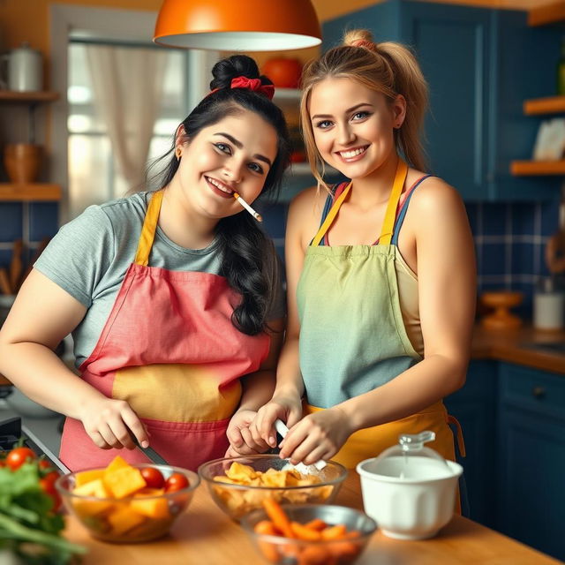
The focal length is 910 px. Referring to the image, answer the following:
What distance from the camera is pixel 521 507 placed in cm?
331

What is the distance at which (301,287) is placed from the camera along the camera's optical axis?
1.83 meters

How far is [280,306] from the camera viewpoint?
186cm

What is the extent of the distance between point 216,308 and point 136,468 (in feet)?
1.75

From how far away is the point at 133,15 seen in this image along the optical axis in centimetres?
353

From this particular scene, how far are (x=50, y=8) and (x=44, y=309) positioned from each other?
2.13 metres

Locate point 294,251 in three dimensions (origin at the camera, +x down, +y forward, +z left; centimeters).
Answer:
(-7, 191, -3)

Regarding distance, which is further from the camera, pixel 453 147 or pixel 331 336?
pixel 453 147

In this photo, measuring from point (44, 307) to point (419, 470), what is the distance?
73cm

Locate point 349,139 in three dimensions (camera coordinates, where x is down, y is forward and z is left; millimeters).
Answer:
(-271, 1711, -126)

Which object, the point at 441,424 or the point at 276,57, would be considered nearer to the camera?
the point at 441,424

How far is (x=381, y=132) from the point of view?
173 centimetres

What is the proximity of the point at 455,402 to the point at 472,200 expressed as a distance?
0.87 metres

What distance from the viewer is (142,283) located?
5.50 ft

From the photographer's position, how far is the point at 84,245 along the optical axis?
5.41 ft

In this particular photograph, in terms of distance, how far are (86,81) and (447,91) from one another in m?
1.77

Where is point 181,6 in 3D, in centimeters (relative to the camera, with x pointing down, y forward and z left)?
(-51, 169, 19)

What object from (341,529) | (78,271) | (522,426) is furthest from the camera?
(522,426)

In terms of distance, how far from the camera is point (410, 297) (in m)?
1.74

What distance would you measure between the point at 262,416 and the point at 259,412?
2 cm

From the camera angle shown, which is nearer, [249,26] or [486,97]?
[249,26]

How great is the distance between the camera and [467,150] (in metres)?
3.60

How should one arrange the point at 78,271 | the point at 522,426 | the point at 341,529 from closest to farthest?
the point at 341,529 → the point at 78,271 → the point at 522,426
